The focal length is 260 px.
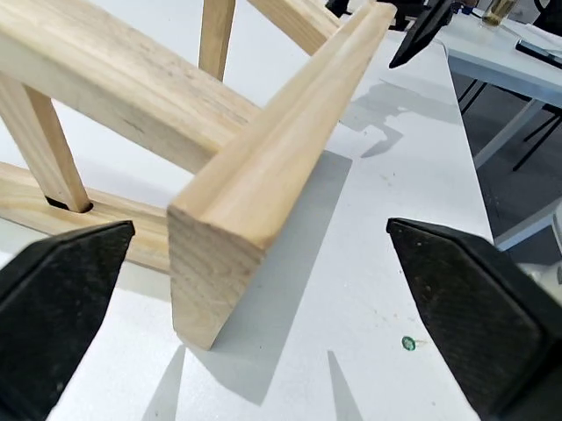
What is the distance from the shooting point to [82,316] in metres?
0.073

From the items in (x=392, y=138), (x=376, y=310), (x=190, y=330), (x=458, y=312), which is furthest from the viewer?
(x=392, y=138)

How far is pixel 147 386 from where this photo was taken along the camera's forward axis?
0.453 feet

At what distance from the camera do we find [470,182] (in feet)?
0.995

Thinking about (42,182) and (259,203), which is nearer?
(259,203)

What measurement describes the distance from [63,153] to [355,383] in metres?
0.206

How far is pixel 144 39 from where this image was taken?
0.094 metres

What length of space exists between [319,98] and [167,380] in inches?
6.20

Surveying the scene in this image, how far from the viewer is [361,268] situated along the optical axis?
20.8cm

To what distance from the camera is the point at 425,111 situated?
1.298ft

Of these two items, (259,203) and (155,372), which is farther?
(155,372)

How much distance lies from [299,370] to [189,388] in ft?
0.203

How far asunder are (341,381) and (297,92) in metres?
0.157

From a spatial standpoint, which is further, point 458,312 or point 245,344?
point 245,344

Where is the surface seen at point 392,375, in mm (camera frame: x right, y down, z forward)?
(69, 95, 162)

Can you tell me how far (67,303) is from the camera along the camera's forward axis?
6.7cm

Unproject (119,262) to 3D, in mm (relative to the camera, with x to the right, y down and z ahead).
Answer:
(-52, 14, 88)

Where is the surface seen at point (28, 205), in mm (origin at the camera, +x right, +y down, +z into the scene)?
(-157, -9, 166)

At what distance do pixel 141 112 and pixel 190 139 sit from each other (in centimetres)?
1.6

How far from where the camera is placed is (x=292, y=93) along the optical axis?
10.4 cm

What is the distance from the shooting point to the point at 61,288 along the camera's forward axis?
0.066 m

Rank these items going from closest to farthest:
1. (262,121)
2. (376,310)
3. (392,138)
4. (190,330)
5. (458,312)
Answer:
(458,312) < (262,121) < (190,330) < (376,310) < (392,138)

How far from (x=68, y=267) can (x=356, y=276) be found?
179 millimetres
